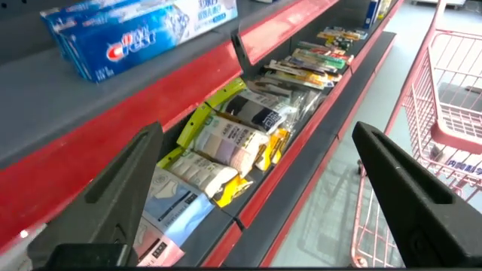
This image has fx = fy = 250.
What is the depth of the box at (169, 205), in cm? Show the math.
Real span ~ 11.5 cm
Endpoints: (154, 224), (188, 183)
Span in the image = sqrt((188 - 154)**2 + (224 - 183)**2) = 53 px
Depth = focal length * real span / span in the image = 250 * 11.5 / 53 = 54.2 cm
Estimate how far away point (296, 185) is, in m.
1.095
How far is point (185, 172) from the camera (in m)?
0.631
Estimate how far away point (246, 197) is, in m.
0.619
